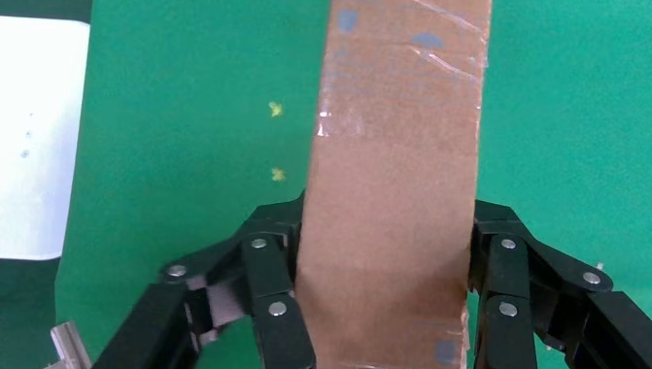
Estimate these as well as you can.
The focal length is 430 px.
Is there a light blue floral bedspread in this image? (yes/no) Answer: no
Can the camera see the taped box right now? (yes/no) Answer: yes
whether pixel x=30, y=93 is farther from the viewer than pixel x=648, y=159
(yes/no) Answer: yes
